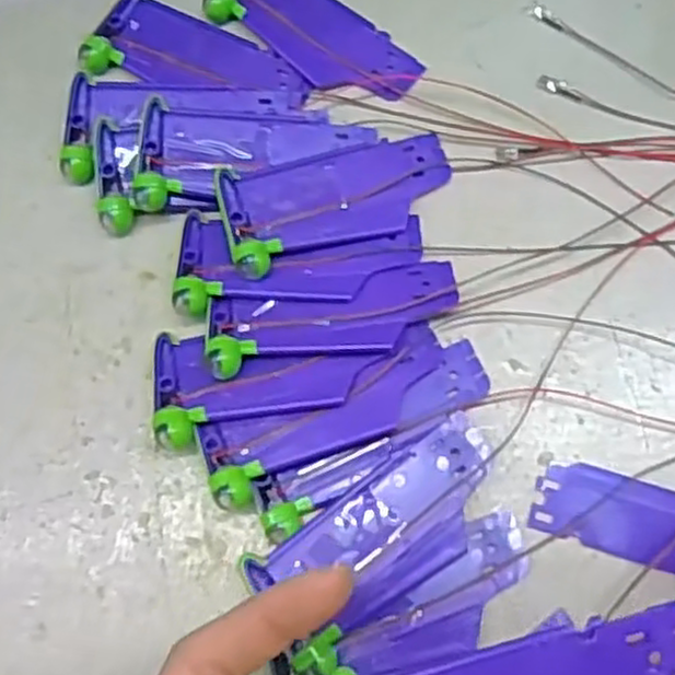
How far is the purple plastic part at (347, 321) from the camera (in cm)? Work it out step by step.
Opposite edges: (205, 344), (458, 299)
Physical size ≈ 9.2 cm
Apparent size = √((458 − 205)² + (344 − 299)²) = 257 px
Focal length ≈ 800 px
Distance = focal length × physical size / apparent size = 800 × 9.2 / 257 = 28.6 cm
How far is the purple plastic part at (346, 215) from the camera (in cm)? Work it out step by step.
Opposite edges: (221, 220), (450, 175)
Physical size ≈ 8.8 cm
Apparent size = √((450 − 221)² + (220 − 175)²) = 233 px
Distance = focal length × physical size / apparent size = 800 × 8.8 / 233 = 30.2 cm
